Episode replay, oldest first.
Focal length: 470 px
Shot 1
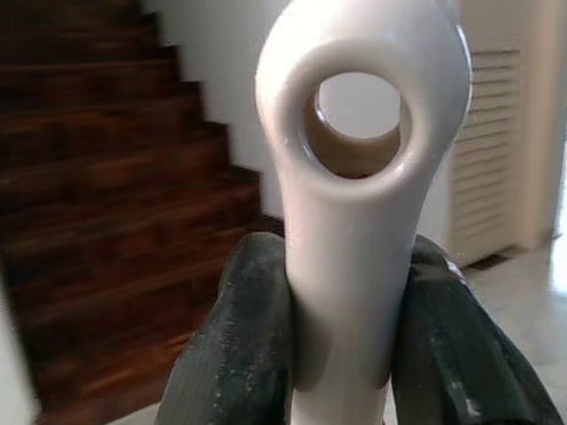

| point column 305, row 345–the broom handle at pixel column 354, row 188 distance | 0.03m |
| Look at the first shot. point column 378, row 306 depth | 0.07m |
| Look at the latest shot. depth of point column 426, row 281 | 0.08m |
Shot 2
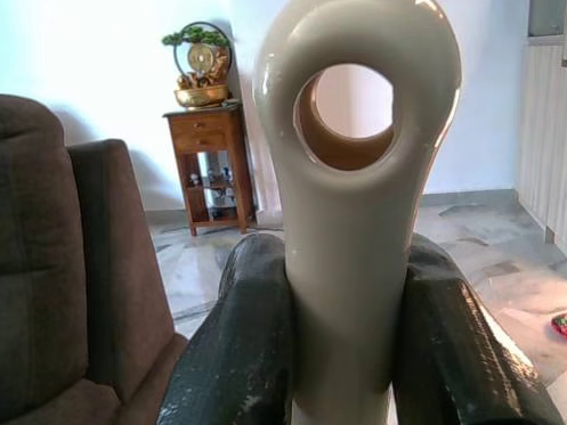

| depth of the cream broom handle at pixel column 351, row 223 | 0.07m |
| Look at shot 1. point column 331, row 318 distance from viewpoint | 0.07m |
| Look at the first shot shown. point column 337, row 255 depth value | 0.07m |
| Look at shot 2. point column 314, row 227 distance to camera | 0.07m |
